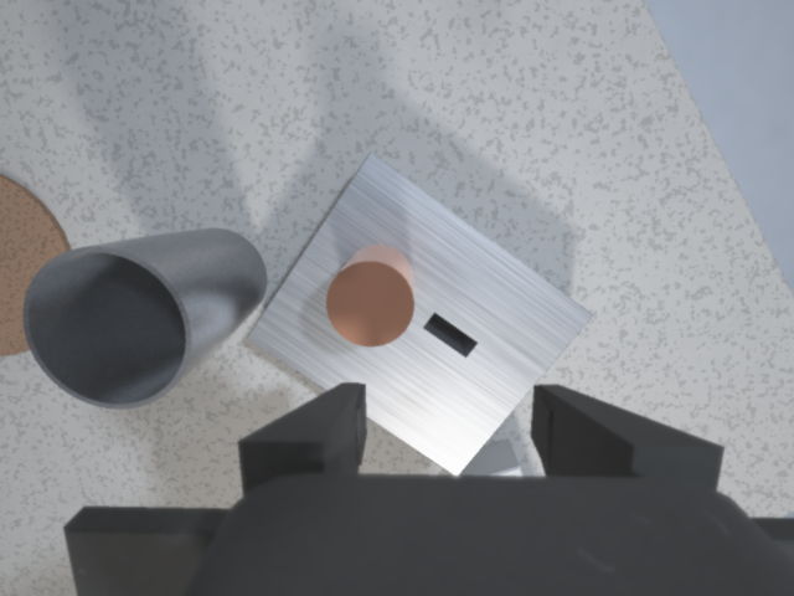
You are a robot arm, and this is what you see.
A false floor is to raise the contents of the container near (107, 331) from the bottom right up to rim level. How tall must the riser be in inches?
3.2
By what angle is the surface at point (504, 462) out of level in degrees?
90
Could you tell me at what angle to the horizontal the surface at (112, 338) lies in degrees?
89
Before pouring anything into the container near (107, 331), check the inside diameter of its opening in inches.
2.0
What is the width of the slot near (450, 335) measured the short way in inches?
0.3
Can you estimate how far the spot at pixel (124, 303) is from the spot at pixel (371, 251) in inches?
4.2
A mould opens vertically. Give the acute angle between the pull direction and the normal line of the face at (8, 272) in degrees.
0
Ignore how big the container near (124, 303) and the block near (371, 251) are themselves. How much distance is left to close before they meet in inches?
0.2
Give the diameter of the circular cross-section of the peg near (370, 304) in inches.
1.2
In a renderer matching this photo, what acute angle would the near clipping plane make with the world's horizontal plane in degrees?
14
